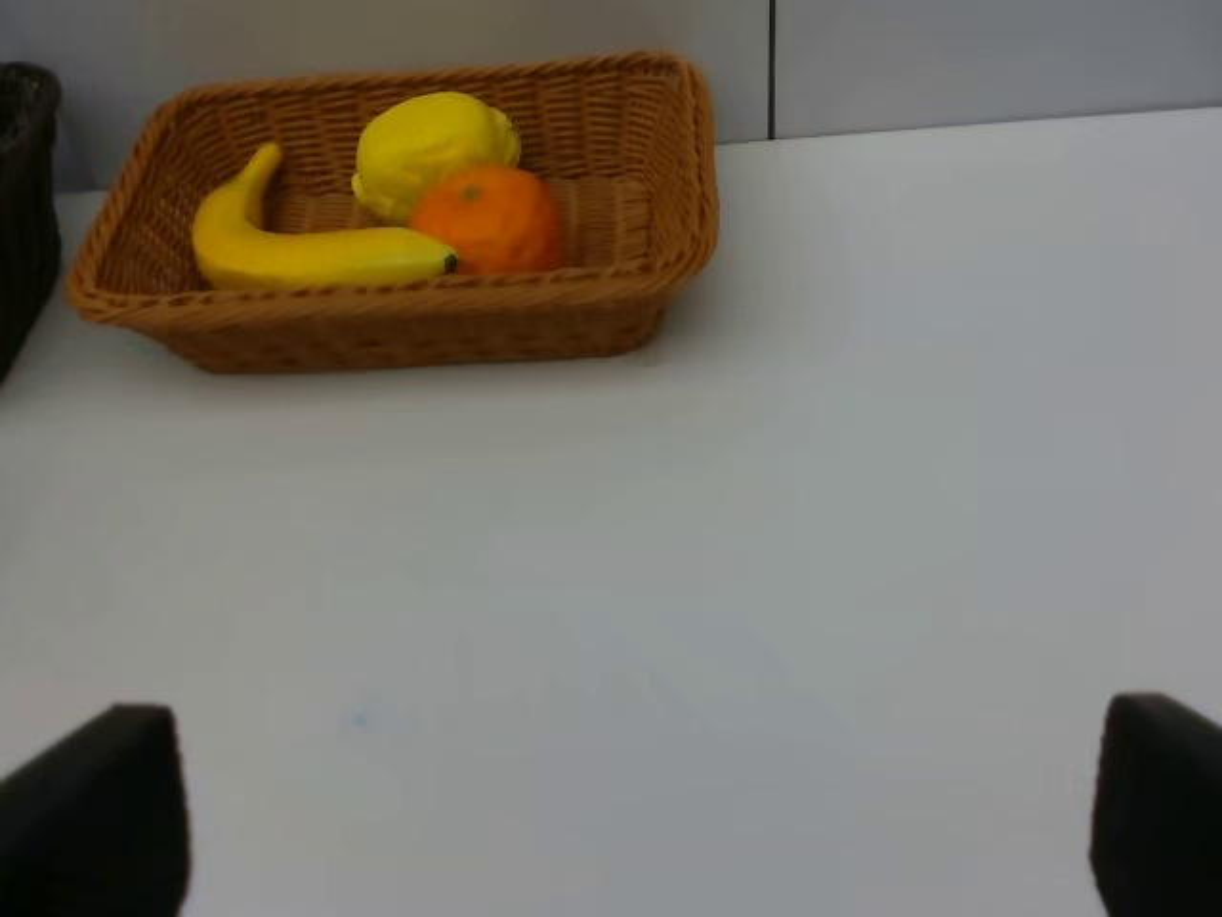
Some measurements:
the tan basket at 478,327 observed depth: 0.531m
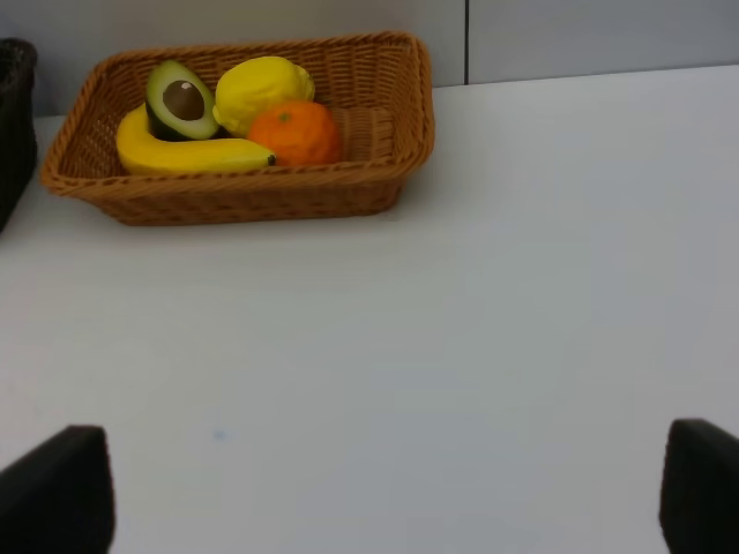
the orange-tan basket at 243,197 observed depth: 0.528m
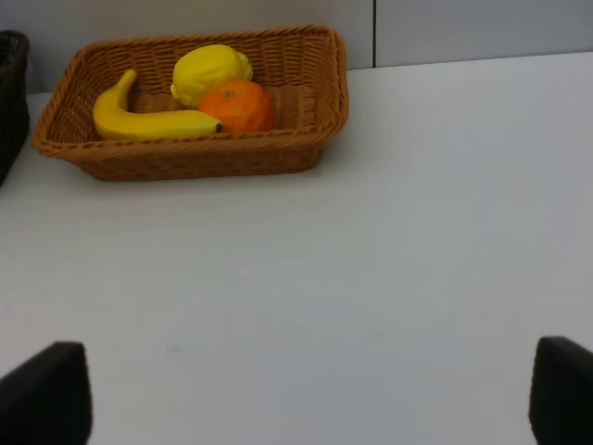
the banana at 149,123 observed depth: 0.540m
